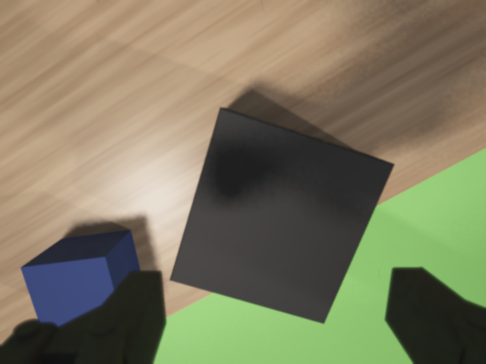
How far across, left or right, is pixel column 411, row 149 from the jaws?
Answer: 3.7 inches right.
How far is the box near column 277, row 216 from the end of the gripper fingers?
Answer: Approx. 2.3 inches.
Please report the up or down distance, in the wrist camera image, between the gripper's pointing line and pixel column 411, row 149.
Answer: 1.0 inches up.
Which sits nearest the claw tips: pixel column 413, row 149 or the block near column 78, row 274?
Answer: The block near column 78, row 274.
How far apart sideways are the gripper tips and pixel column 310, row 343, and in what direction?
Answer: 1.6 inches right.
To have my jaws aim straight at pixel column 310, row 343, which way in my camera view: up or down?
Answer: Down.
